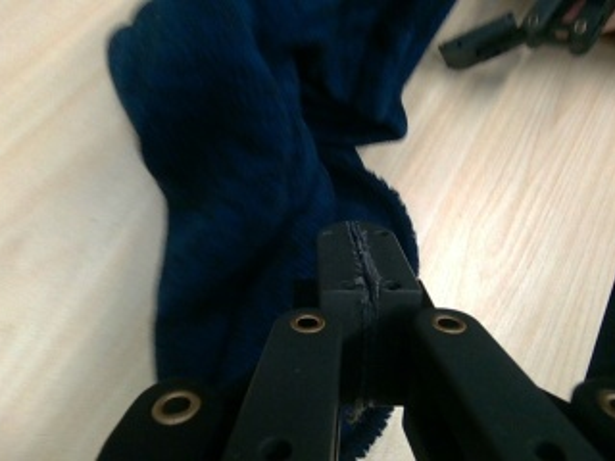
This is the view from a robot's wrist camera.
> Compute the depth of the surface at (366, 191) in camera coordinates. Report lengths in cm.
20.6 centimetres.
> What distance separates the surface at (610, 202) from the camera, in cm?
24.3 centimetres, roughly.
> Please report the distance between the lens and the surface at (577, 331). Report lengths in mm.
Roughly 215 millimetres from the viewpoint.
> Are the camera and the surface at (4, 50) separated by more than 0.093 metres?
yes
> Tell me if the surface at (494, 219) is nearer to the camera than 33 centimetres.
yes
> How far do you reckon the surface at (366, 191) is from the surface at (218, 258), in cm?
They're about 8.1 centimetres apart.
